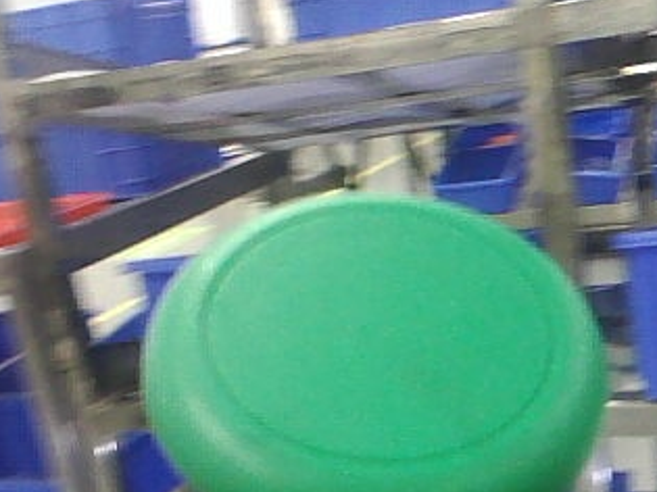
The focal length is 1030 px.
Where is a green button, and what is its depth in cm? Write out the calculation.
Location: (376, 370)
Edges: (144, 377), (605, 377)
Size in pixels = 605 - 144 = 461 px
Physical size ≈ 4.5 cm
Distance from the camera = focal length * physical size / size in pixels = 1030 * 4.5 / 461 = 10.1 cm
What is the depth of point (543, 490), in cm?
9.6
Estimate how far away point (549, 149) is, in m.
1.029
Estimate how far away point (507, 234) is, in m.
0.112
